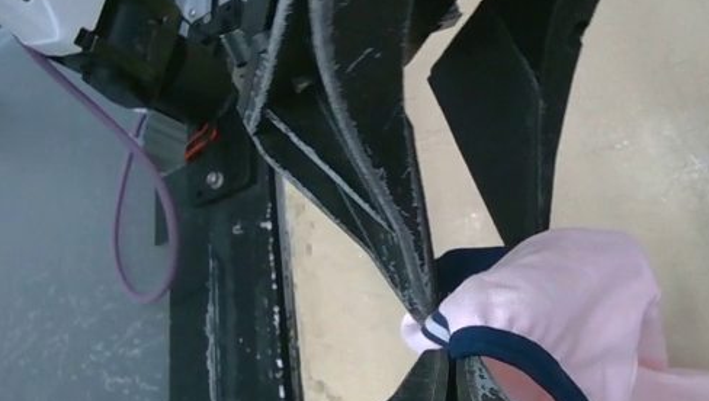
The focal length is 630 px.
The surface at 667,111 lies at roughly 35.2 centimetres from the camera.
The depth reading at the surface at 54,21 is 45.8 centimetres.
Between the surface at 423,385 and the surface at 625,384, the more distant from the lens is the surface at 625,384.
